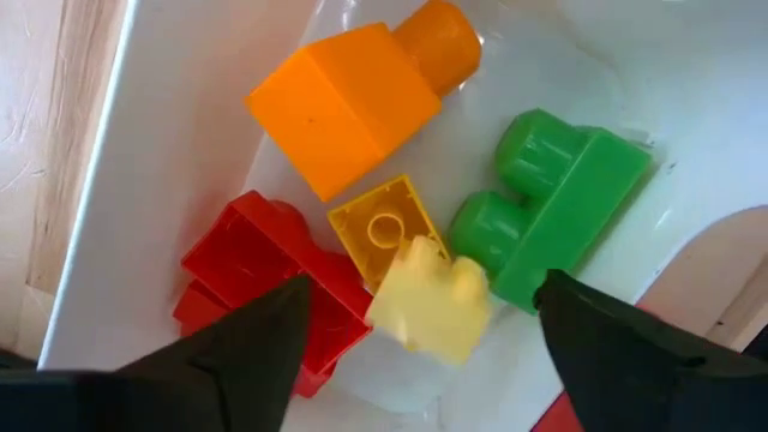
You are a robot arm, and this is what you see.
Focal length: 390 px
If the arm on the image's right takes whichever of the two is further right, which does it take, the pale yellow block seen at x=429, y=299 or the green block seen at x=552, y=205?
The green block
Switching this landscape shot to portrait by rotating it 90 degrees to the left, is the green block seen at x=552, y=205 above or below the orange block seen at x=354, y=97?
Above
